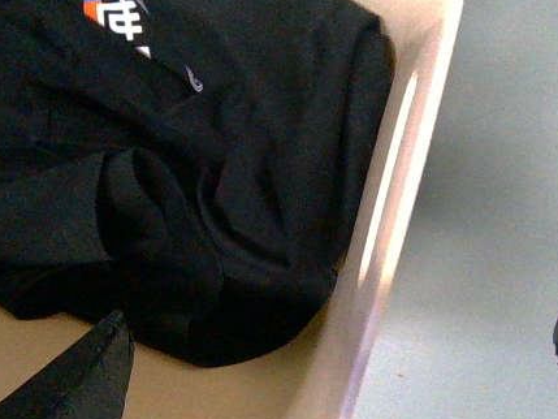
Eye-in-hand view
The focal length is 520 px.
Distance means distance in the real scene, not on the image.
From the spot at pixel (389, 384), how far is the spot at pixel (507, 290)? Answer: 105 mm
Please compute the straight-line distance between the spot at pixel (33, 169) and the spot at pixel (540, 77). Answer: 344 mm
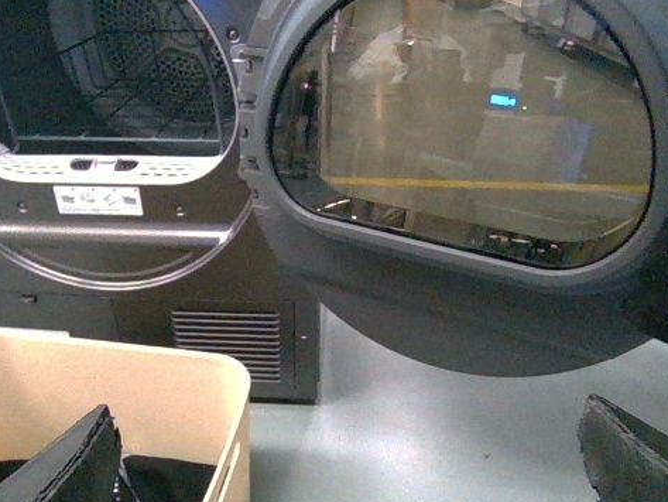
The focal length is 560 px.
From the spot at pixel (243, 57), how far is the spot at pixel (384, 429)? Answer: 556 mm
Please compute the straight-line distance between the spot at pixel (335, 396) and the spot at pixel (12, 248). Answer: 533 mm
